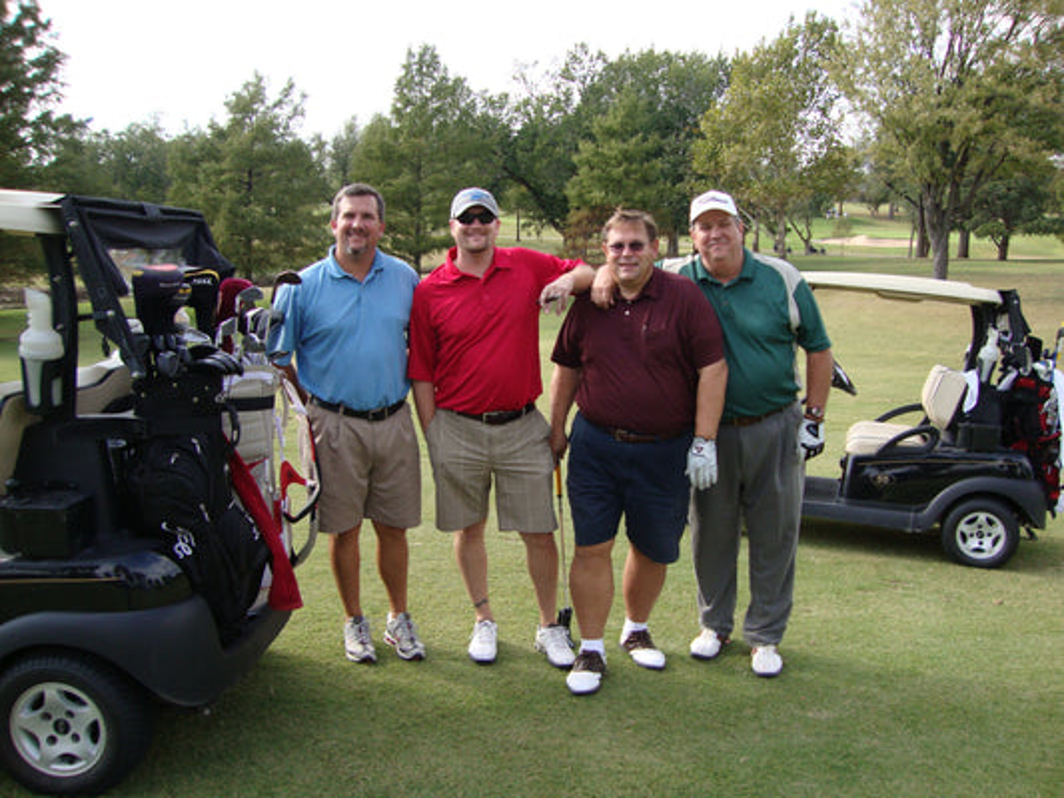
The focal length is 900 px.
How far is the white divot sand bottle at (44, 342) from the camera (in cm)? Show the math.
Opposite edges: (40, 290), (40, 411)
Actual span ≈ 35.9 cm
Apparent span = 411 - 290 = 121 px
Depth = focal length · actual span / apparent span = 900 · 35.9 / 121 = 267.0 cm
